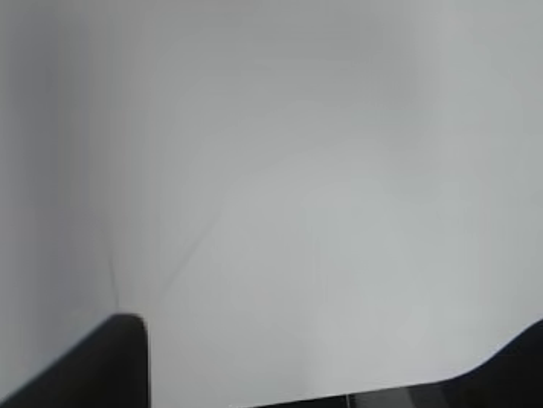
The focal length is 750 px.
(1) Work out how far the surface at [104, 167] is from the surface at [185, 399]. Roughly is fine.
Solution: 0.10 m.
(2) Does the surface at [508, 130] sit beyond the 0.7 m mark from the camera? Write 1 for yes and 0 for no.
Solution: 0
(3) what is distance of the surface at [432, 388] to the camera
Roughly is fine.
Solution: 0.32 m.
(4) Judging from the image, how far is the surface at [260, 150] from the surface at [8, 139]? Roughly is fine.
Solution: 0.10 m.
